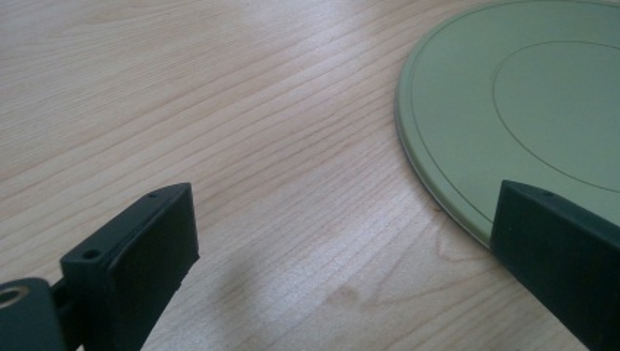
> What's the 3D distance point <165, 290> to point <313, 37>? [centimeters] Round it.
16cm.
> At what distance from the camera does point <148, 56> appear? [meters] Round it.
0.18m.
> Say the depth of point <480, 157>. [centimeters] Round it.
12cm.
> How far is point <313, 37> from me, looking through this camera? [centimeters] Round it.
18cm.
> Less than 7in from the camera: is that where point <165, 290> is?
Yep.
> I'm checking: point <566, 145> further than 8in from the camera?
Nope.
